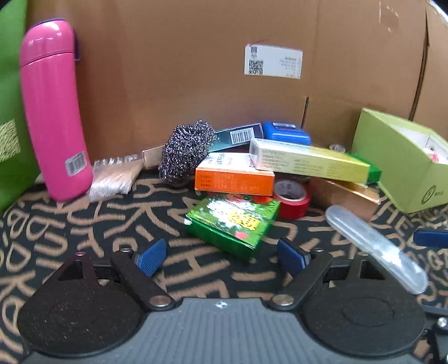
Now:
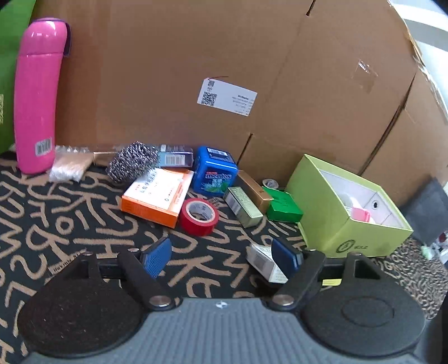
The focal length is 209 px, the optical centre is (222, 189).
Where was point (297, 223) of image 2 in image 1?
[377, 183]
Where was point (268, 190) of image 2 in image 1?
hidden
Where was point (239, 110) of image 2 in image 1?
[290, 73]
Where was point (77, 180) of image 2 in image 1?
[126, 191]
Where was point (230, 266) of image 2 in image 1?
[340, 244]
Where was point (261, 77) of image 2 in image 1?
[301, 34]
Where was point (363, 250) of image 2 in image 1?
[440, 197]
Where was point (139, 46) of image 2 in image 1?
[162, 27]
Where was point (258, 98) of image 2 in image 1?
[305, 56]
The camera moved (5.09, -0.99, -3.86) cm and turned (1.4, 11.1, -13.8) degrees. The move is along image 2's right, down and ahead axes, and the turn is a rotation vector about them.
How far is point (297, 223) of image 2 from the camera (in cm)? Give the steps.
Same point in image 1: (377, 183)
Lens distortion: too large to triangulate
Depth by eye: about 33.4 cm
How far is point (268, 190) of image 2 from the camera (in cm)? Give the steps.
Same point in image 1: hidden, so can't triangulate
Depth by eye: about 35.0 cm
